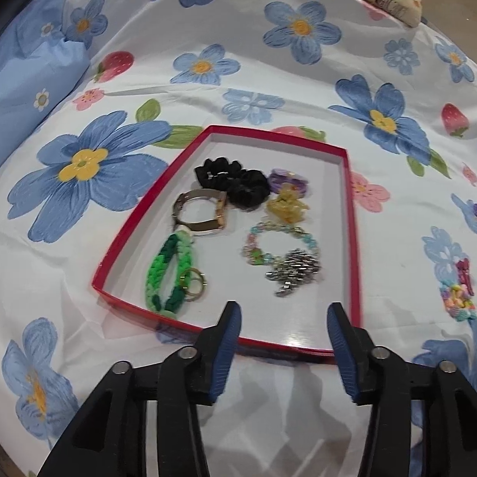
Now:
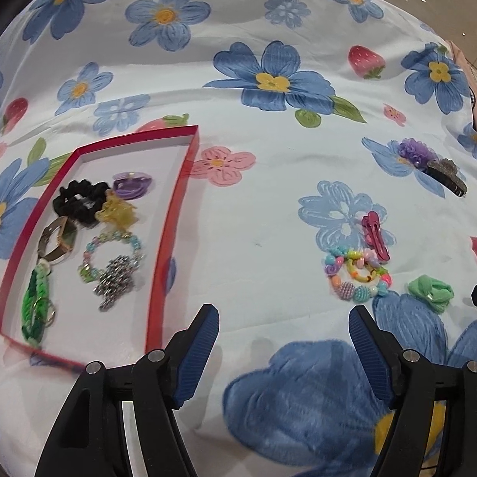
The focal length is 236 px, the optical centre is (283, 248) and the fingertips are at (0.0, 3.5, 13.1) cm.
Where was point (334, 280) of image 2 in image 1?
[447, 302]
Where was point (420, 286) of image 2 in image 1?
out of view
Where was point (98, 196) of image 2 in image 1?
[257, 183]
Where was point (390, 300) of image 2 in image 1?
[475, 323]
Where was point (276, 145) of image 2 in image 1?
[400, 186]
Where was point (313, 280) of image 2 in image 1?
[436, 300]
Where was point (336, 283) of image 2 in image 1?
[448, 304]
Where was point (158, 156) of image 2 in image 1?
[306, 164]
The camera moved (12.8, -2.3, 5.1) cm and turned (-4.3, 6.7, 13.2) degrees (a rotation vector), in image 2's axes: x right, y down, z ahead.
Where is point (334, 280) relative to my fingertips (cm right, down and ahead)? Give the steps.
In image 1: (447, 302)
Lens distortion: too large to triangulate
Estimated depth ≈ 19.3 cm
Right of the camera = (x − centre x) × depth / focal length = (334 − 283) × 19.3 / 236 = 4.2 cm
Down from the camera = (y − centre y) × depth / focal length = (280 − 248) × 19.3 / 236 = 2.6 cm
From the fingertips = (right, down, depth) − fingertips = (4.2, 2.6, 19.3) − (0.0, 3.5, 13.1) = (4.2, -0.9, 6.2) cm
Between the fingers? no
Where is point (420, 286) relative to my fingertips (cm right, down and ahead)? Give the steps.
In image 1: out of view, so can't triangulate
Estimated depth ≈ 19.3 cm
Right of the camera ≈ 12.8 cm
Down from the camera ≈ 3.5 cm
From the fingertips = (right, down, depth) − fingertips = (12.8, 3.5, 19.3) − (0.0, 3.5, 13.1) = (12.8, 0.0, 6.2) cm
Between the fingers? no
